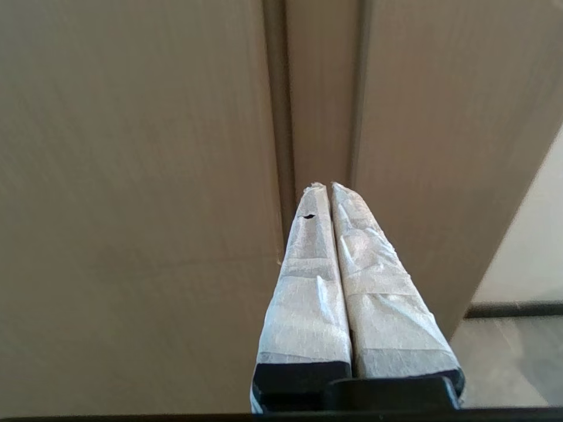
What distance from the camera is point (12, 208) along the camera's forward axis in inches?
13.16

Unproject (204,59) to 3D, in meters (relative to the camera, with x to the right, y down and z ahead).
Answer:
(-0.047, -0.093, 0.240)

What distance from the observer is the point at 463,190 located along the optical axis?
381mm

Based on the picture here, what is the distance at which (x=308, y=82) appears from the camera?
32.1 centimetres

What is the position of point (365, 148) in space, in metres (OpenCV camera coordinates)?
(0.076, -0.056, 0.347)

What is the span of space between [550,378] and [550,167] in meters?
0.441

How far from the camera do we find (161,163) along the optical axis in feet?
0.976

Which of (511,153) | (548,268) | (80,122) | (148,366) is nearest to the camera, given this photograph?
(80,122)

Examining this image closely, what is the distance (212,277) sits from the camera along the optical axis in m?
0.397

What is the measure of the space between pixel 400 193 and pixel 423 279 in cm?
16.0

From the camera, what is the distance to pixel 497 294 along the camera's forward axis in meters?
0.799

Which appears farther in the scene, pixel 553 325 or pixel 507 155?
pixel 553 325

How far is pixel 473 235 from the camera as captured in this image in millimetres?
428

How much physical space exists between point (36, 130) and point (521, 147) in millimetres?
398

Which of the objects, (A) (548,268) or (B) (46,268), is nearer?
(B) (46,268)

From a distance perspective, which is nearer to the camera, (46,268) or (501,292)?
(46,268)

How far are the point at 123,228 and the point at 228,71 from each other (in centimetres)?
18.3

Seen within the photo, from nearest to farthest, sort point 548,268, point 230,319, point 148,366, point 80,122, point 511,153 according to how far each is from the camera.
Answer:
point 80,122 → point 511,153 → point 230,319 → point 148,366 → point 548,268

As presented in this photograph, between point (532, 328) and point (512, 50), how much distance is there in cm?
73.5

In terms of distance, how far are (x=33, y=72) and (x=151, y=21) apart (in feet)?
0.291

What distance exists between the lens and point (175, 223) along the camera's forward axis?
344mm

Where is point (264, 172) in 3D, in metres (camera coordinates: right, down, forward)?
(-0.013, -0.030, 0.298)

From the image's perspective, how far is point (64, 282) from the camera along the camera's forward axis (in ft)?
1.343
